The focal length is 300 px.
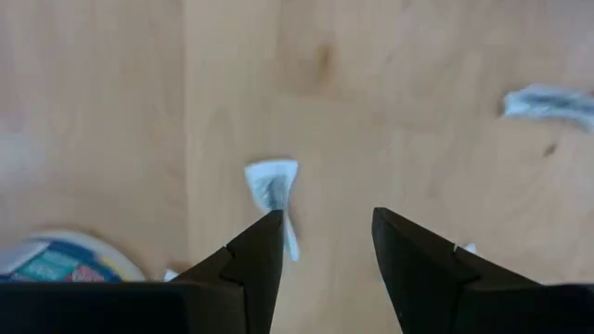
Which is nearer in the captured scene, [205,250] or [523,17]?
[523,17]

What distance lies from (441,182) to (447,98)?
46mm

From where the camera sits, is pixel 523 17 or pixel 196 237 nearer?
pixel 523 17

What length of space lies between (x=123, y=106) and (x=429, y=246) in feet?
0.538

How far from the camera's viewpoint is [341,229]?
18.4 cm

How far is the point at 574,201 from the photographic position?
0.170 meters

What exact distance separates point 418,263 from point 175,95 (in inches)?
5.61

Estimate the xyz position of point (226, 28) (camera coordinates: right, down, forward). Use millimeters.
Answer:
(-35, -69, 148)

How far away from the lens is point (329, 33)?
14.7 cm

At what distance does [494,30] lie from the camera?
14.3 cm

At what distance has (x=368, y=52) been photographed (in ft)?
0.489

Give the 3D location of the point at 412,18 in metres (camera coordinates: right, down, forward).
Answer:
(0.055, -0.072, 0.143)

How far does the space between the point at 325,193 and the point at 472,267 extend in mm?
115

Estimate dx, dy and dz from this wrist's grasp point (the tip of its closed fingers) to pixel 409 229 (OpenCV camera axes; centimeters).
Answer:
(2.1, -0.1, -2.5)

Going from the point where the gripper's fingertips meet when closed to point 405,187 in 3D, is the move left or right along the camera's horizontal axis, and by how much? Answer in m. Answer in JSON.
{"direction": "right", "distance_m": 0.051}

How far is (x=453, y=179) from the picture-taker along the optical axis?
0.552 feet

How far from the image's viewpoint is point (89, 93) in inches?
6.35

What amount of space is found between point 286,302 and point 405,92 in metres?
0.154

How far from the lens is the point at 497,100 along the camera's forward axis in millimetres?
154

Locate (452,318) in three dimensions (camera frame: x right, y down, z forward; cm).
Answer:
(3.1, 3.0, 6.0)

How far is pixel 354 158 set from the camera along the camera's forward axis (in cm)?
16.7

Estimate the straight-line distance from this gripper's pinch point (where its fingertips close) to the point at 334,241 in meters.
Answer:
0.084

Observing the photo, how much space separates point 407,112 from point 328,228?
8.2cm

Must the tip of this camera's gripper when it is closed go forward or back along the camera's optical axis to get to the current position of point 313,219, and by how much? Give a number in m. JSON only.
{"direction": "forward", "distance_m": 0.073}
